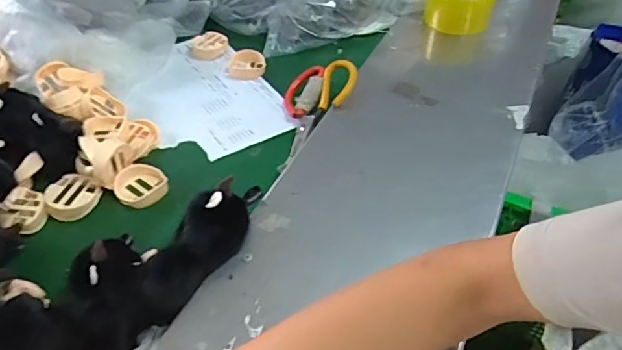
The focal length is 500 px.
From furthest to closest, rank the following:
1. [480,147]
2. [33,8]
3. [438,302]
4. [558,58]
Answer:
1. [558,58]
2. [33,8]
3. [480,147]
4. [438,302]

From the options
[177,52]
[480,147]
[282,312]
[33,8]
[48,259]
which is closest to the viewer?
[282,312]

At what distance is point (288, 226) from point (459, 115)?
284 millimetres

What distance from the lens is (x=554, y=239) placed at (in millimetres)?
307

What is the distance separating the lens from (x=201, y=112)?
69.8 cm

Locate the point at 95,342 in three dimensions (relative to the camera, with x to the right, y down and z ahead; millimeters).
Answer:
(-175, 135, 410)

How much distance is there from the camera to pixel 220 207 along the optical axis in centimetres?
48.9

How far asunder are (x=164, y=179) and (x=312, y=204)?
18.2cm

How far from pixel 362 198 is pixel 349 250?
0.223ft

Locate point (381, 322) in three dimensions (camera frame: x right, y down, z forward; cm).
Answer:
(5.0, 10.5, 35.7)

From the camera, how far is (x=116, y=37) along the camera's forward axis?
2.394ft

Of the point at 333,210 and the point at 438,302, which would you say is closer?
the point at 438,302

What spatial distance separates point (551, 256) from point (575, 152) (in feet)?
2.509

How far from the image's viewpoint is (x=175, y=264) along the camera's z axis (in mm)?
462

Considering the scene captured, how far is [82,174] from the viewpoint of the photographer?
0.589 metres

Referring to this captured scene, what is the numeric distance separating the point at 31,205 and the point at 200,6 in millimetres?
442

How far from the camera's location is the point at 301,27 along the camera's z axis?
0.812m

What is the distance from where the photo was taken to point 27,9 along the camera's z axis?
69.1cm

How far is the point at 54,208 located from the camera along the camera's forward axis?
21.71 inches

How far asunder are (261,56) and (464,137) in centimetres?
34.2

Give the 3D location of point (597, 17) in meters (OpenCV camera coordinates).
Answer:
(0.721, -0.395, 1.253)

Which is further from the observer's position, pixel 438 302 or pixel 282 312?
pixel 282 312

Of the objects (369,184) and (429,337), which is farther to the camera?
(369,184)
